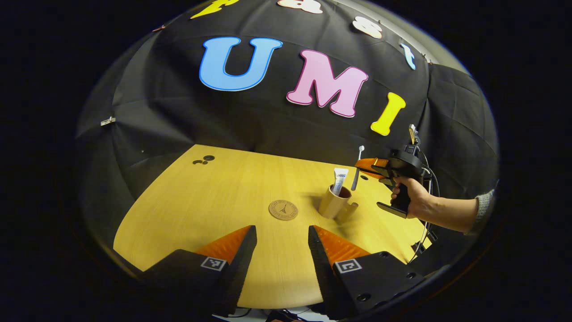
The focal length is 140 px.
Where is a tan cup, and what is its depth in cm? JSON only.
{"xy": [334, 202], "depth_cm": 39.6}
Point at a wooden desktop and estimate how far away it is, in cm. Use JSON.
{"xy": [214, 201], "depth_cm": 37.8}
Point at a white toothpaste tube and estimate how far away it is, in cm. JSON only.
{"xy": [339, 180], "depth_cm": 40.4}
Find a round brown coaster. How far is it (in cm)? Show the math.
Pixel: (283, 209)
Opposite edges: (268, 210), (298, 210)
Size in pixels = 298 - 268 = 30 px
Real size: about 9.3 cm
Depth = focal length * real size / size in pixels = 140 * 9.3 / 30 = 43.4 cm
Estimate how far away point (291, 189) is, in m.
0.527
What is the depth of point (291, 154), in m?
0.749
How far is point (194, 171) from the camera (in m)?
0.472
